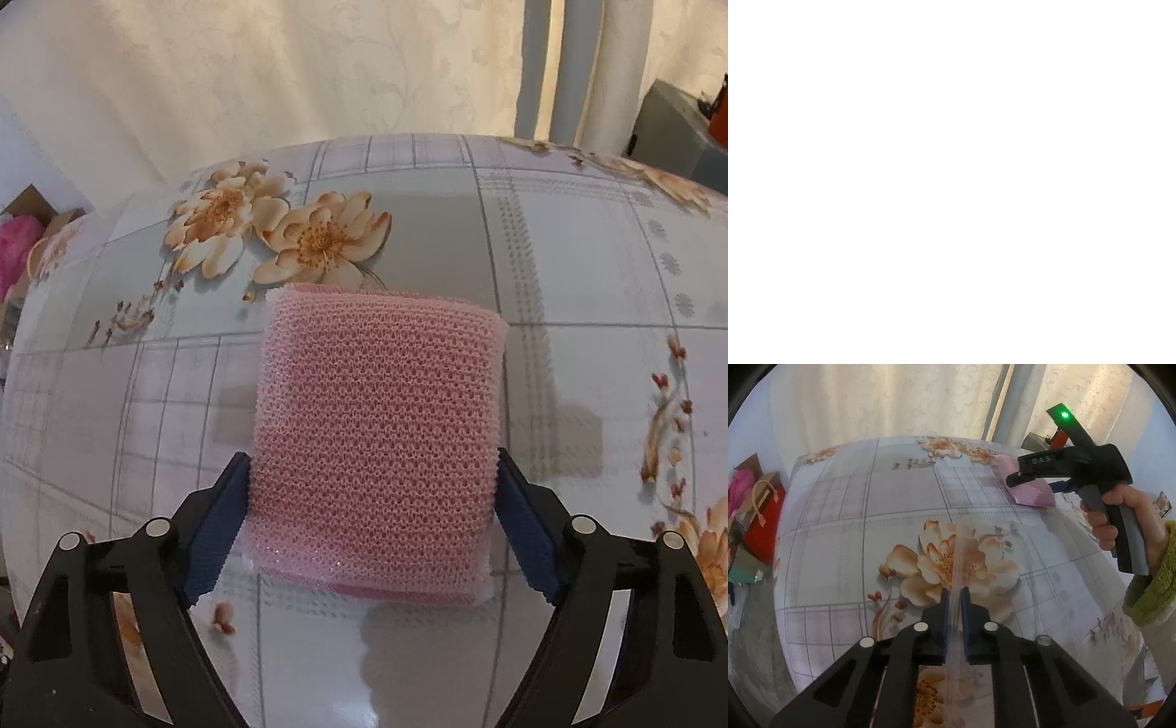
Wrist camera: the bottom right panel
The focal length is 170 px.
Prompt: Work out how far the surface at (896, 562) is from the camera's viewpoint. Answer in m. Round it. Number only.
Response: 0.15

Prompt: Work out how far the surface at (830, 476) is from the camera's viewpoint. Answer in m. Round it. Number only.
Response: 0.21

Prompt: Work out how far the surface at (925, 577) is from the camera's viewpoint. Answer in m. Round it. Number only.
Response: 0.15

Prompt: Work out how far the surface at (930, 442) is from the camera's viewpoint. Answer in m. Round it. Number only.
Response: 0.30

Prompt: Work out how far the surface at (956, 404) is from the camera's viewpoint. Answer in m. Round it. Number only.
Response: 0.62

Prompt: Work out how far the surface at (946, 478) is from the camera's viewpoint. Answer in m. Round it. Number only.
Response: 0.24

